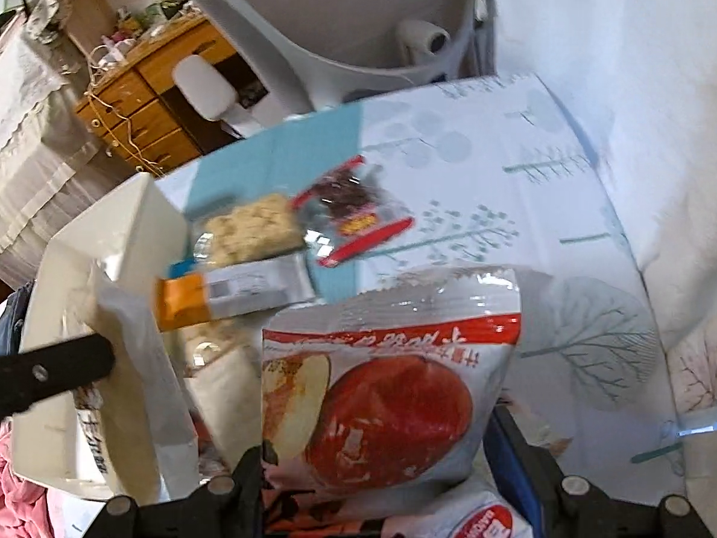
The breadth of the small red packet @ (347, 215) is about 81 mm.
The photo places the small red packet @ (347, 215) at a depth of 298 mm.
